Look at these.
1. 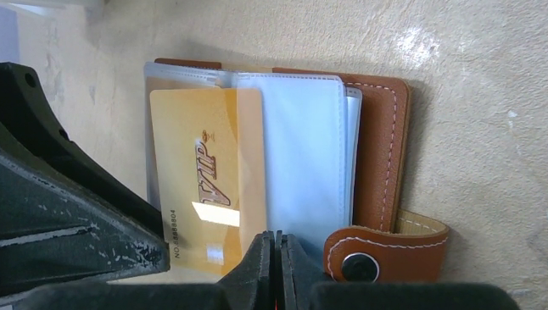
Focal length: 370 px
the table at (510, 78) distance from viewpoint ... 3.6 inches.
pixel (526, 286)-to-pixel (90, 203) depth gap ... 2.2 inches.
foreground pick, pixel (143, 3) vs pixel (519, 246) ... Pixel (519, 246).
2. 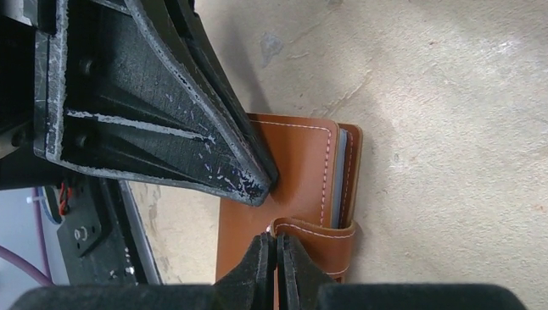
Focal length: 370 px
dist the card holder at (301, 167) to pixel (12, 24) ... 4.3 inches.
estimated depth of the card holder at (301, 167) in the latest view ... 6.1 inches.
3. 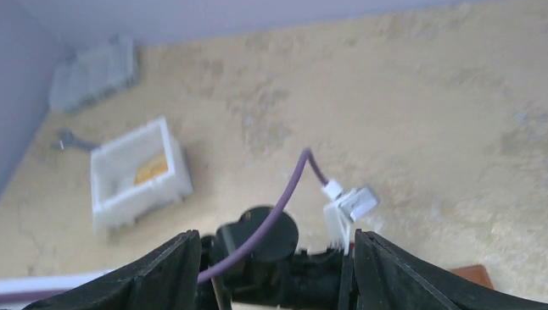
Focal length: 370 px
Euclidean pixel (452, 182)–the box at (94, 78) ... 30.1 inches.
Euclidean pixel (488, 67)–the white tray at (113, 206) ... 24.0 inches.
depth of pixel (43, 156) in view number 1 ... 6.8 inches.
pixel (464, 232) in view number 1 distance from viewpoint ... 4.1 inches.
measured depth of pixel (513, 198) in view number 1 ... 3.7 inches.
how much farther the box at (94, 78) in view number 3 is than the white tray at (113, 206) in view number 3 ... 10.8 inches.
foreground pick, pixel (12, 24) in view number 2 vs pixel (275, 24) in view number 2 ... Pixel (12, 24) in view number 2.
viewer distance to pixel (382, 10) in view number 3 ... 26.9 inches.
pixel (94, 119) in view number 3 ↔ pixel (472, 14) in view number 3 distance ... 29.8 inches.
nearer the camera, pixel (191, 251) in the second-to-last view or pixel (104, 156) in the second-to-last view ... Pixel (104, 156) in the second-to-last view.
